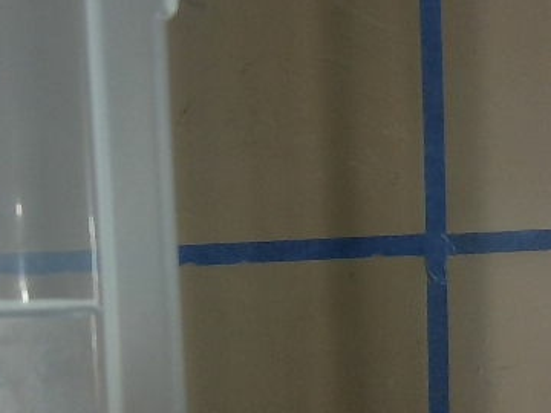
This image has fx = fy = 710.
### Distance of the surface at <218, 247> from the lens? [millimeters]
327 mm

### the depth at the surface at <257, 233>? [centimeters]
32.8 cm

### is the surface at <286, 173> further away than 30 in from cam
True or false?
False

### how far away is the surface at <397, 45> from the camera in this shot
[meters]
0.325 m

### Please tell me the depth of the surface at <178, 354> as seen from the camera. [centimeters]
32.9 cm

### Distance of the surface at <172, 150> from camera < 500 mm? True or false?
True

